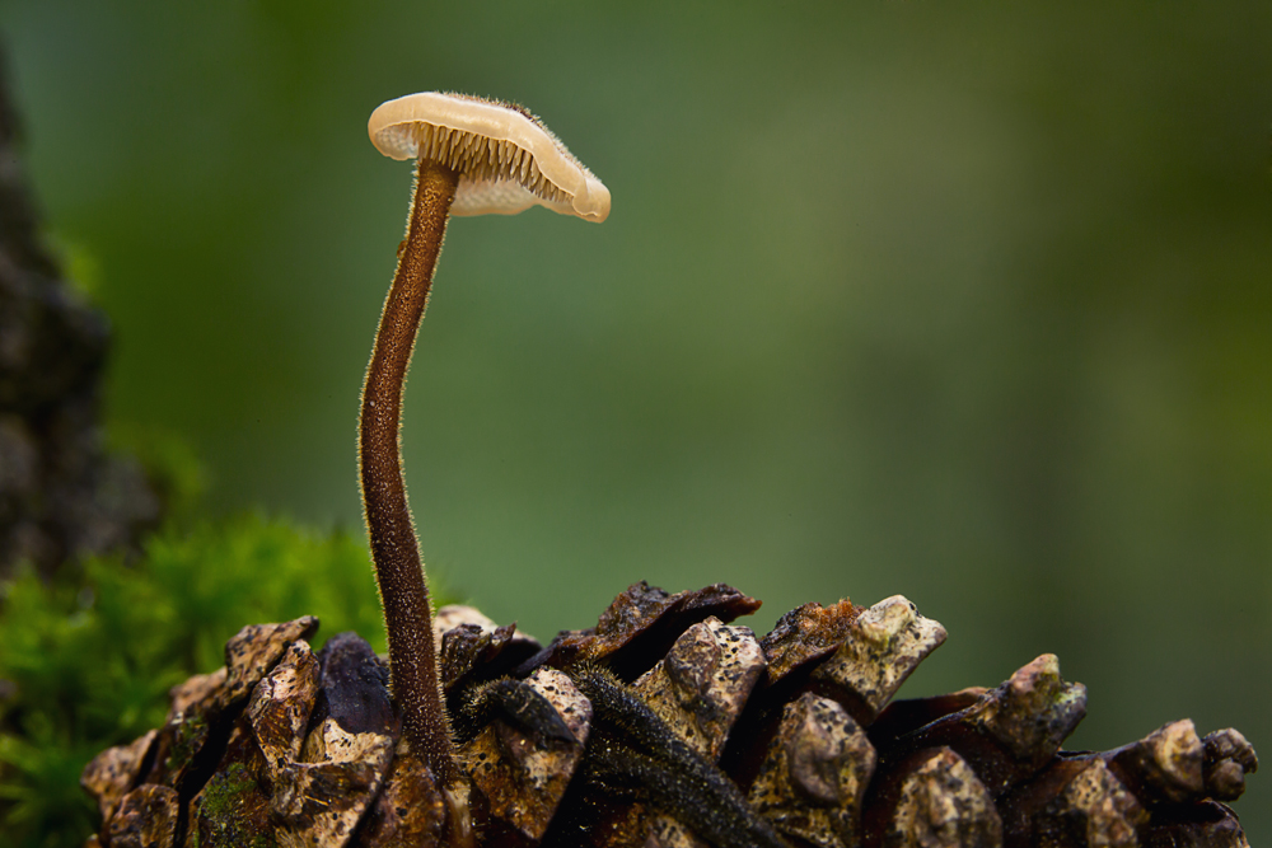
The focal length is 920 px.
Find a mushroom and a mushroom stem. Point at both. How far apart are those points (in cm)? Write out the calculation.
Mushroom: pixel (445, 183), depth ≈ 6.1 cm
Mushroom stem: pixel (389, 478), depth ≈ 5.8 cm
Gap in the image plane ≈ 2.0 cm
Depth gap = 6.1 - 5.8 = 0.3 cm
Total distance = sqrt(gap in the image plane^2 + depth gap^2) = sqrt(2.0^2 + 0.3^2) = 2.0 cm
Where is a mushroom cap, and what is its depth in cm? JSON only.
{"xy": [489, 155], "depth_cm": 6.1}
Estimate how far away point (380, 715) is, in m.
0.06
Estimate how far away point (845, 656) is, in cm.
5.3
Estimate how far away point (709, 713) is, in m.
0.05
